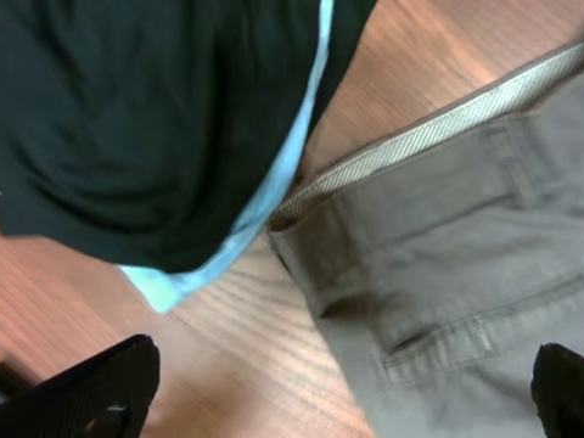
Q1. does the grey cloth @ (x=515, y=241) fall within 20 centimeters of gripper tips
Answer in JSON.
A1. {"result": true}

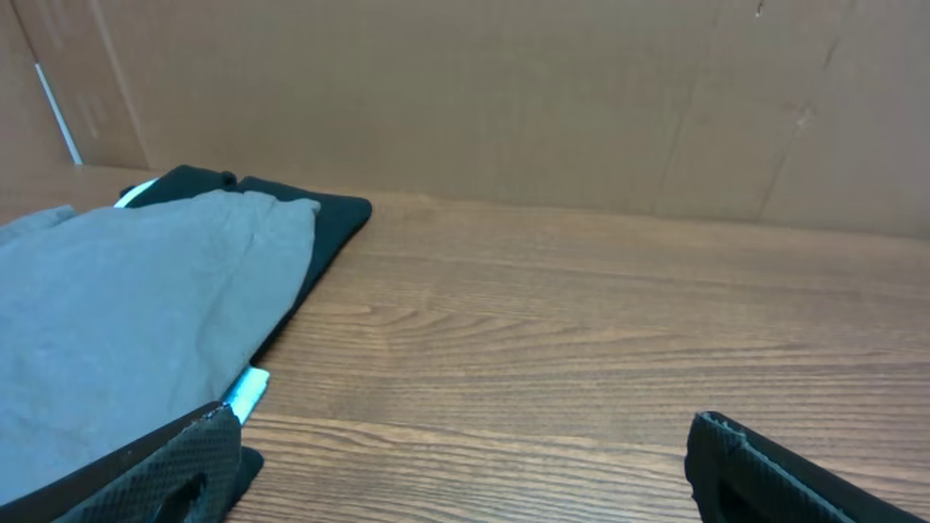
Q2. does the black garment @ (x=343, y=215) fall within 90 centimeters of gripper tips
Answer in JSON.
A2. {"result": true}

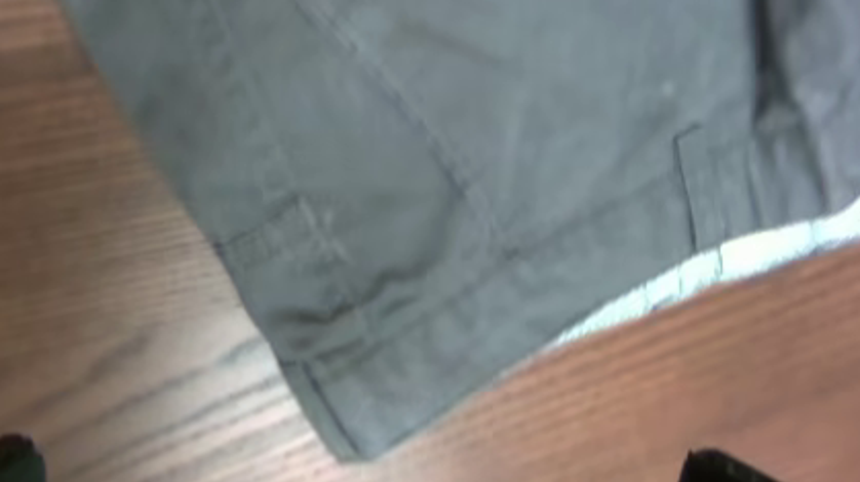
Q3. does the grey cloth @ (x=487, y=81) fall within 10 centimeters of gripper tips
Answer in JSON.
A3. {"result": false}

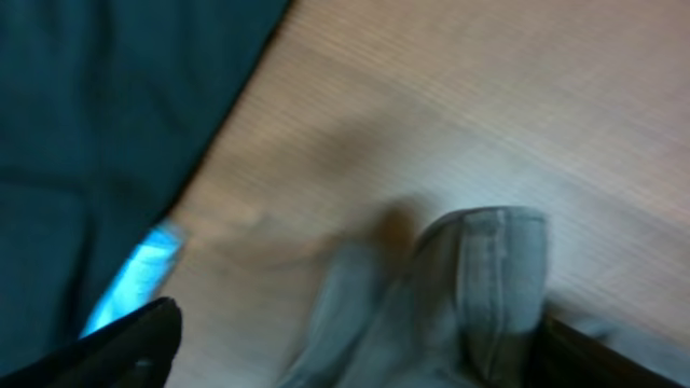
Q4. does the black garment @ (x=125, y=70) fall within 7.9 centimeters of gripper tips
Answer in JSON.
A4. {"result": false}

